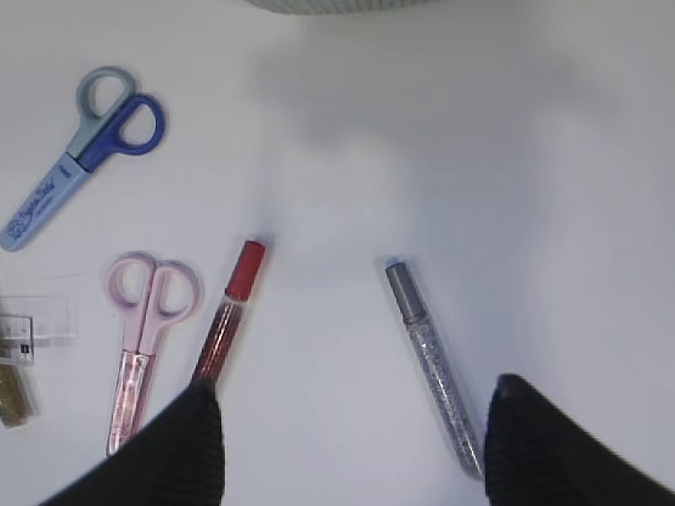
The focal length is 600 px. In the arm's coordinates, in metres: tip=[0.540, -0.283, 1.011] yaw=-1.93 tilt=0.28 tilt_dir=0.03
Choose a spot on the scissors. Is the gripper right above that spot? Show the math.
Scissors: at (99, 139)
Spot straight below the gripper: (385, 250)
Error right in the picture ≈ -0.161 m
Error up in the picture ≈ 0.061 m
Picture right, in the arm's axes = (cos(yaw), sin(yaw)) = (cos(-1.93), sin(-1.93)) = (-0.352, -0.936)
Picture up, in the arm's axes = (-sin(yaw), cos(yaw)) = (0.936, -0.352)
Move = error right × picture right + error up × picture up = -0.161 × (-0.352, -0.936) + 0.061 × (0.936, -0.352) = (0.114, 0.129) m
Goal = tip + move = (0.540, -0.283) + (0.114, 0.129) = (0.654, -0.154) m
Distance to move = √(0.114² + 0.129²) = 0.172 m
Lined up (within 0.02 m)? 0.172 ≥ 0.02, so no
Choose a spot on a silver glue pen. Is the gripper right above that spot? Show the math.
Silver glue pen: at (420, 327)
Spot straight below the gripper: (385, 250)
Error right in the picture ≈ 0.019 m
Error up in the picture ≈ -0.040 m
Picture right, in the arm's axes = (cos(yaw), sin(yaw)) = (cos(-1.93), sin(-1.93)) = (-0.352, -0.936)
Picture up, in the arm's axes = (-sin(yaw), cos(yaw)) = (0.936, -0.352)
Move = error right × picture right + error up × picture up = 0.019 × (-0.352, -0.936) + (-0.040) × (0.936, -0.352) = (-0.044, -0.004) m
Goal = tip + move = (0.540, -0.283) + (-0.044, -0.004) = (0.496, -0.287) m
Distance to move = √((-0.044)² + (-0.004)²) = 0.044 m
Lined up (within 0.02 m)? 0.044 ≥ 0.02, so no
